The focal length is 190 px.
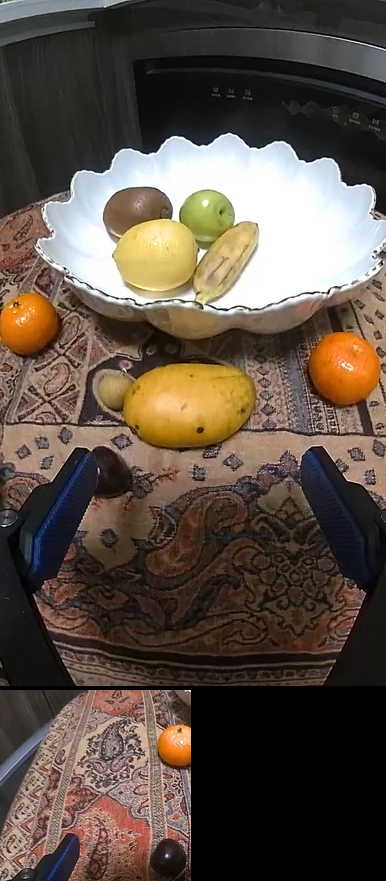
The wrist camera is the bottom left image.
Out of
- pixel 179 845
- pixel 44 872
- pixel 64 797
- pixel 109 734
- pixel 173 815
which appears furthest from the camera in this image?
pixel 109 734

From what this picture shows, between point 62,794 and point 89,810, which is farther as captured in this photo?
point 62,794

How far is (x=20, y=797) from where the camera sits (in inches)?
9.23

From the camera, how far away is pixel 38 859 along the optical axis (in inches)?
6.91

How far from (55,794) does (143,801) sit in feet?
0.332

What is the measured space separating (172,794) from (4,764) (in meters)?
0.358

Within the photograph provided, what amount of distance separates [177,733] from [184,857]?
122 millimetres

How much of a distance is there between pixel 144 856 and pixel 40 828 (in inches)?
4.43

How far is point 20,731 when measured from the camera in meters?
0.381

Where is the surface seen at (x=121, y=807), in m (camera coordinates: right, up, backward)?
(0.025, -0.021, -0.183)

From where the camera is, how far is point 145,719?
0.830ft

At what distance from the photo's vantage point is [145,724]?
243mm

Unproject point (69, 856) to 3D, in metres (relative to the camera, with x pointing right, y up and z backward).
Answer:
(-0.016, -0.039, -0.100)

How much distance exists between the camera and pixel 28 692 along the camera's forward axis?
1.140 feet

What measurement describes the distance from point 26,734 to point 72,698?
0.143m

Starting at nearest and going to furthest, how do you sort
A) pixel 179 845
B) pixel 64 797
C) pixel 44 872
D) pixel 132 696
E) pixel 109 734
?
pixel 44 872, pixel 179 845, pixel 64 797, pixel 109 734, pixel 132 696

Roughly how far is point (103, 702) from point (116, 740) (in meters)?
0.117

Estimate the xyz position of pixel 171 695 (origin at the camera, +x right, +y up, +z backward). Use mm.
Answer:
(123, 158, -279)

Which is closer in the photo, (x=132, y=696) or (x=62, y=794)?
(x=62, y=794)

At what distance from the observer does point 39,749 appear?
28.6 centimetres

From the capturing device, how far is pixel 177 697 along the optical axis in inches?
10.68

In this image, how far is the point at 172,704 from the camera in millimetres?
262

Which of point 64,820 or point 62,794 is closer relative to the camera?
point 64,820
